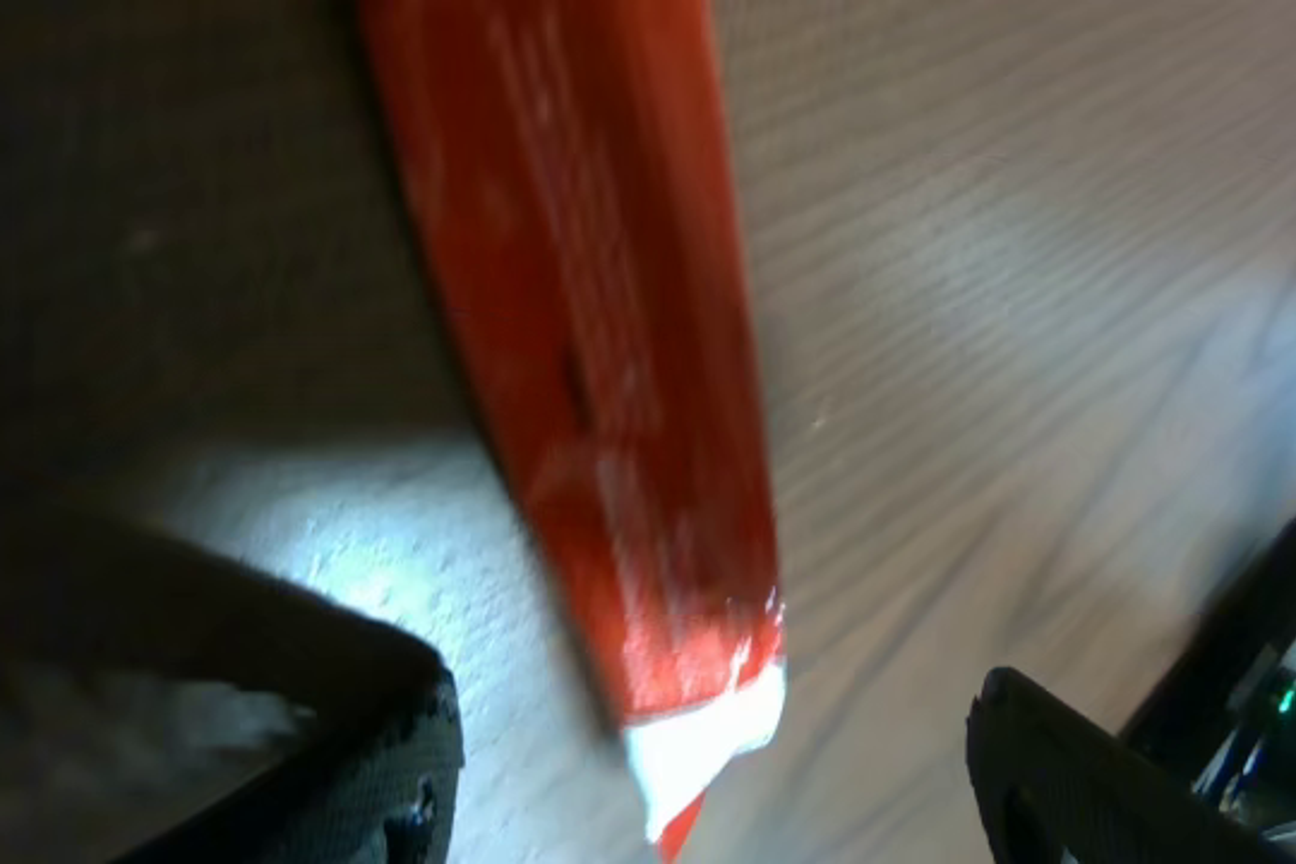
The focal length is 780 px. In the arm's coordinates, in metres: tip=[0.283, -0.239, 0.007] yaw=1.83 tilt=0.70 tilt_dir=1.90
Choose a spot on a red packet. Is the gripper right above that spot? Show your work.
Red packet: at (548, 94)
Spot straight below the gripper: (642, 657)
Error right in the image: about -0.009 m
Error up in the image: about 0.069 m
Image right, in the arm's axes = (cos(yaw), sin(yaw)) = (cos(1.83), sin(1.83)) = (-0.256, 0.967)
Image up, in the arm's axes = (-sin(yaw), cos(yaw)) = (-0.967, -0.256)
Move = error right * image right + error up * image up = -0.009 * (-0.256, 0.967) + 0.069 * (-0.967, -0.256) = (-0.064, -0.026) m
Goal = tip + move = (0.283, -0.239) + (-0.064, -0.026) = (0.219, -0.265) m
Distance to move = sqrt((-0.064)^2 + (-0.026)^2) = 0.069 m
Lined up (within 0.02 m)? 0.069 >= 0.02, so no
